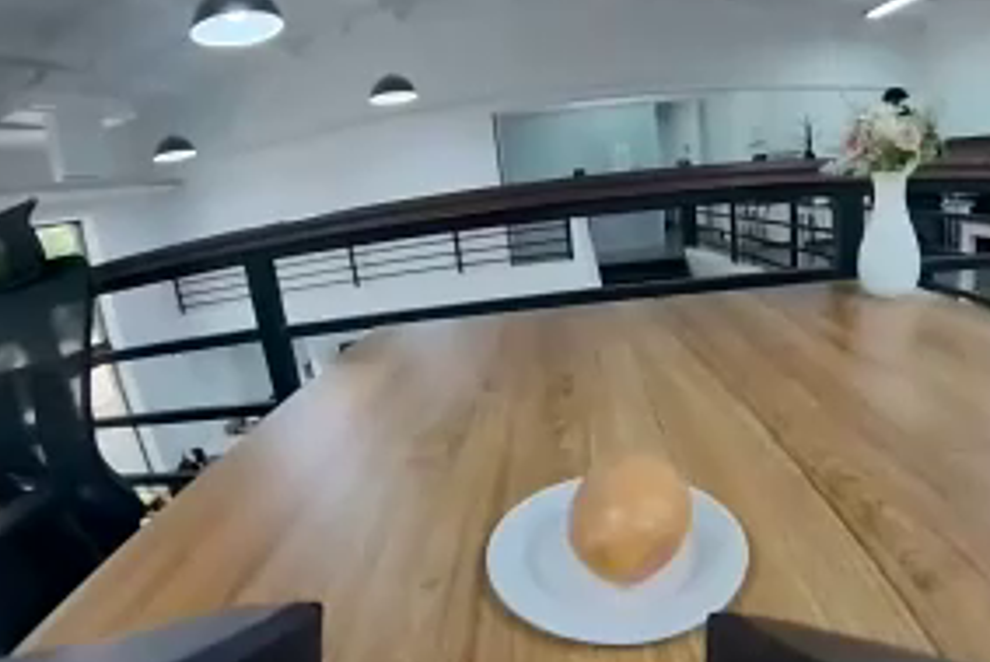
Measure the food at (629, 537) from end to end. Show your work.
Actual size ≈ 6.8 cm
Edges: (629, 457), (629, 583)
Size in the image = 583 - 457 = 126 px
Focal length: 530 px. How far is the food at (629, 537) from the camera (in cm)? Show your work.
Depth = focal length · actual size / size in the image = 530 · 6.8 / 126 = 28.6 cm
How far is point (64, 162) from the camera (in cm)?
413.2
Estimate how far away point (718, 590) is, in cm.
26.5
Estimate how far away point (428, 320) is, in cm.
108.1
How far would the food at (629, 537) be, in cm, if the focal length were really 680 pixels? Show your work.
Depth = focal length · actual size / size in the image = 680 · 6.8 / 126 = 36.7 cm
